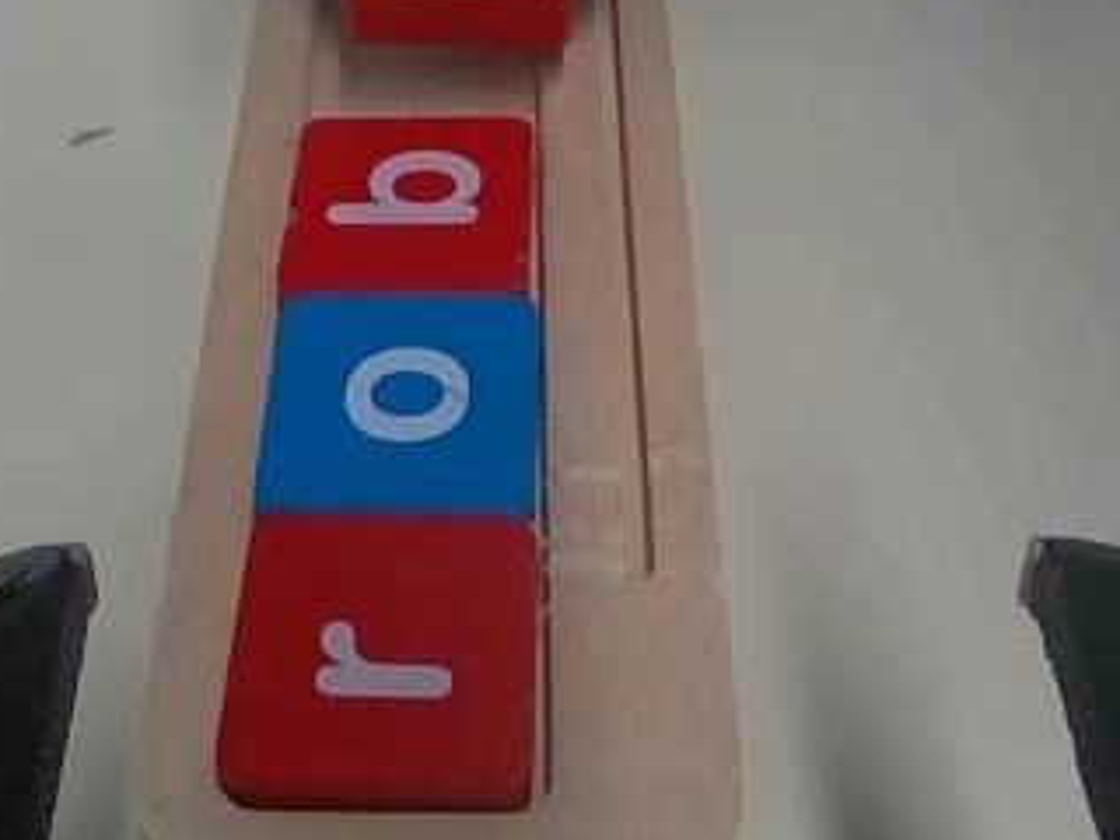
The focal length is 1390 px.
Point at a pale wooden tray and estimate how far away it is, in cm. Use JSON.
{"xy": [642, 722], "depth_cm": 13.1}
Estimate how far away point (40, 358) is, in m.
0.169
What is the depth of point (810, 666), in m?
0.139
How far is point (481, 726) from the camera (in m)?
0.127
